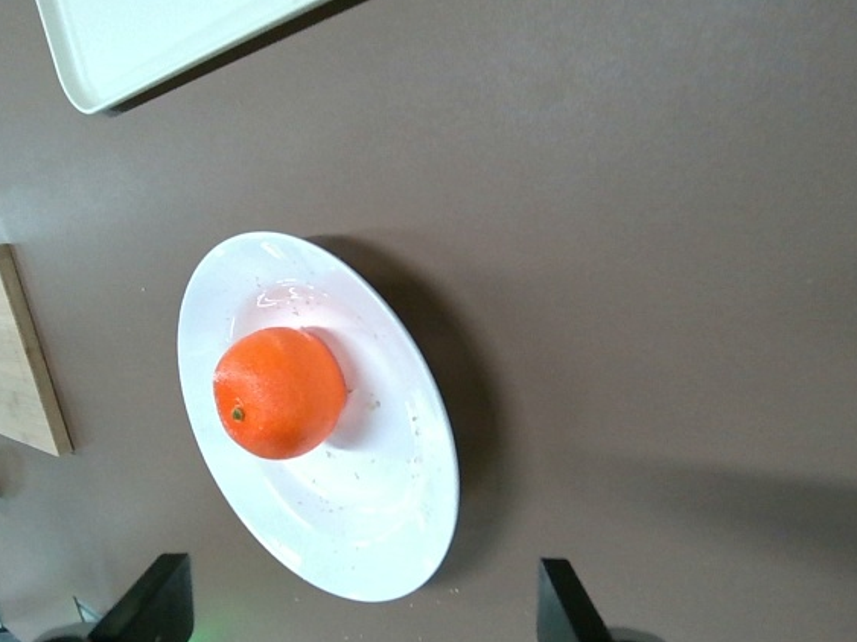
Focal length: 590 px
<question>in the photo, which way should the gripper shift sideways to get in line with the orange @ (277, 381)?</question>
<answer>left</answer>
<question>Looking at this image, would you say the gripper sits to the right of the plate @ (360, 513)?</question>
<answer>Yes</answer>
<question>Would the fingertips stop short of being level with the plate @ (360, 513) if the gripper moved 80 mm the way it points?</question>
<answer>Yes</answer>
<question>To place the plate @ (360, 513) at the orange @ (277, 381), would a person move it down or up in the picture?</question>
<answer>up</answer>
